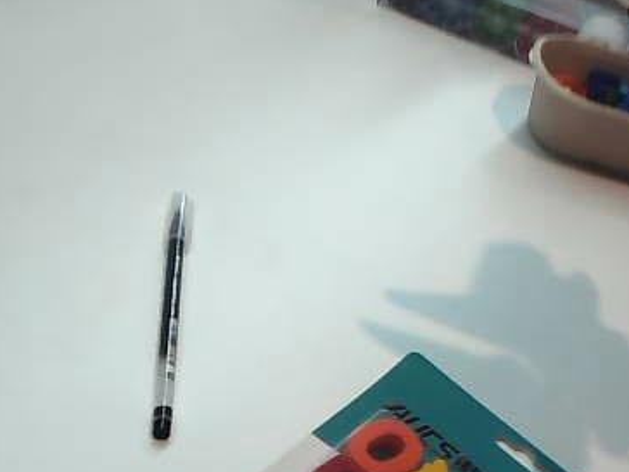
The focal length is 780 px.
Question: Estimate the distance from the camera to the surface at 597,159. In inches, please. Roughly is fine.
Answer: 22in.

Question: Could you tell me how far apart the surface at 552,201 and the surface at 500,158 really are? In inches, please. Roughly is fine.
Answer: 2in.

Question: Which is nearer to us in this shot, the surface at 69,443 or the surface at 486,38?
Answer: The surface at 69,443.

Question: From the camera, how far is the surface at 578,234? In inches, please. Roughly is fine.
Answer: 19in.

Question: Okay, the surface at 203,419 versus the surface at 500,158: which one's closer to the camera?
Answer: The surface at 203,419.

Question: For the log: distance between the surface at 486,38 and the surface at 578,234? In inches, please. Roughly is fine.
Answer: 10in.

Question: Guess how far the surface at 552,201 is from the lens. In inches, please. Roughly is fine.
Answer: 20in.

